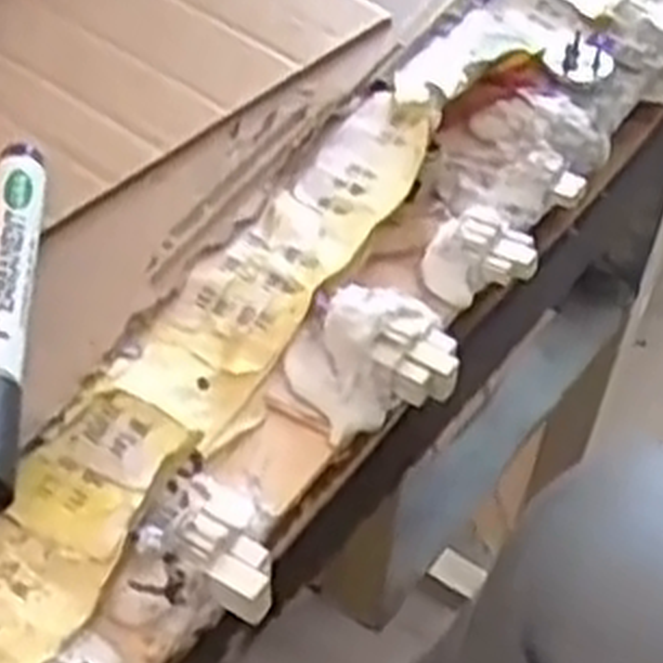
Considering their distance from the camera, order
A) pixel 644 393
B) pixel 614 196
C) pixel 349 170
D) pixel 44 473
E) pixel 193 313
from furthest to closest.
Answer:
pixel 644 393 → pixel 614 196 → pixel 349 170 → pixel 193 313 → pixel 44 473

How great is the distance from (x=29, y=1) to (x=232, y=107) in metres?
0.107

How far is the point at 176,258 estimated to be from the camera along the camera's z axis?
15.15 inches

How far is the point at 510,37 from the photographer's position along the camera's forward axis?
484 mm

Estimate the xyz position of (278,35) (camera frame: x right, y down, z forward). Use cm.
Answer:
(-2.1, -11.4, 46.8)

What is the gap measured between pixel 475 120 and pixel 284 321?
125mm

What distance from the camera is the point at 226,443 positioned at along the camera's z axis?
0.349 metres

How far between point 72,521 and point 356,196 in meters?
0.145

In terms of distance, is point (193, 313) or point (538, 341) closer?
point (193, 313)

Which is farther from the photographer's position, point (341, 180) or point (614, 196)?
point (614, 196)

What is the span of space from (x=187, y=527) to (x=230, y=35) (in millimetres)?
225

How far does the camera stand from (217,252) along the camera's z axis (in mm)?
389

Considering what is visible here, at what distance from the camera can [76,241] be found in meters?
0.385

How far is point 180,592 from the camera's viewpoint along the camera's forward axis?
30.8 cm

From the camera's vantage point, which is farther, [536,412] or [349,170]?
[536,412]

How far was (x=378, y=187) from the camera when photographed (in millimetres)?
406

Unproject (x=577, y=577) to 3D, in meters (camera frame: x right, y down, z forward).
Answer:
(0.087, 0.086, 0.429)

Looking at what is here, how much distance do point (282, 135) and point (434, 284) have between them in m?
0.082

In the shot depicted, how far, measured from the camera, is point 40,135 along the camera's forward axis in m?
0.418

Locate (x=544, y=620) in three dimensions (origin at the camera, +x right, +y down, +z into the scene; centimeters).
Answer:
(7.6, 10.3, 43.5)

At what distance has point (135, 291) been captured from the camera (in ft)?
1.219

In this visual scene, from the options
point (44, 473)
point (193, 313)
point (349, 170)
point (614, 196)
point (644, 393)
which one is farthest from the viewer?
point (644, 393)

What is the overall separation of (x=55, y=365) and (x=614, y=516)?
0.661ft
